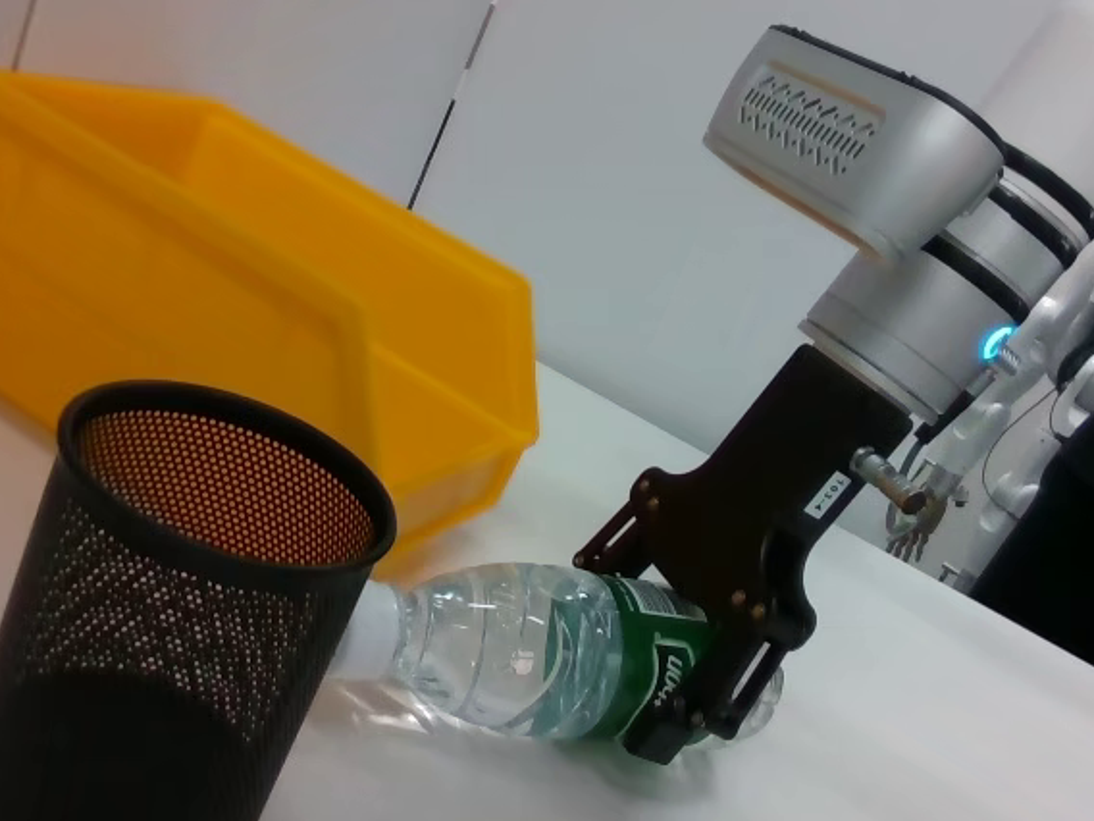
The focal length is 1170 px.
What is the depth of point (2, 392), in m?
0.475
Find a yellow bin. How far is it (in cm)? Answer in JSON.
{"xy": [287, 309], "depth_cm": 41.0}
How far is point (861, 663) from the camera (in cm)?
61.1
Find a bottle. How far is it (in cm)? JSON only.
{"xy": [499, 656], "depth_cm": 37.5}
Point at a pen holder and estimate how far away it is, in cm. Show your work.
Location: (172, 638)
Endpoints: (9, 600), (317, 693)
Apparent span = sqrt((317 - 9)**2 + (693 - 600)**2) = 322 px
True span ~ 7.7 cm
Depth = focal length * true span / apparent span = 1170 * 7.7 / 322 = 28.0 cm
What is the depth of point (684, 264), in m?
0.816
